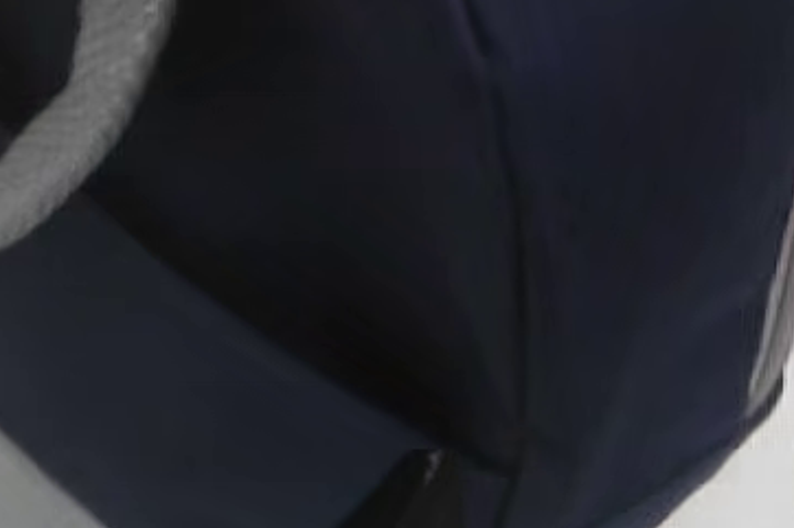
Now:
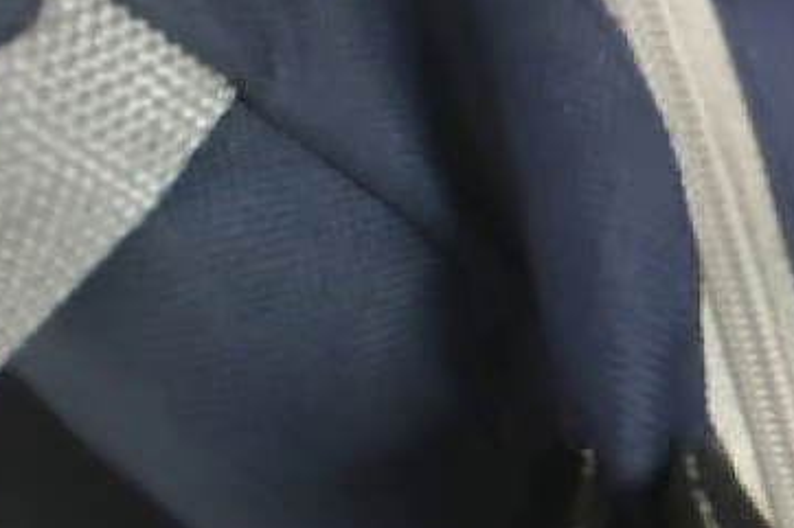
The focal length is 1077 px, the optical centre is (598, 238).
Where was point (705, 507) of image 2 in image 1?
on the gripper
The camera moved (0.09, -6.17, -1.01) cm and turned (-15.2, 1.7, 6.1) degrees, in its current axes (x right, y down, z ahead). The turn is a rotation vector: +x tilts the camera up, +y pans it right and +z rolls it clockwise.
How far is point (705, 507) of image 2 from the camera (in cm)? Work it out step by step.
Match in image 1: it moves with the camera, so can't triangulate
Estimated depth ≈ 9.9 cm
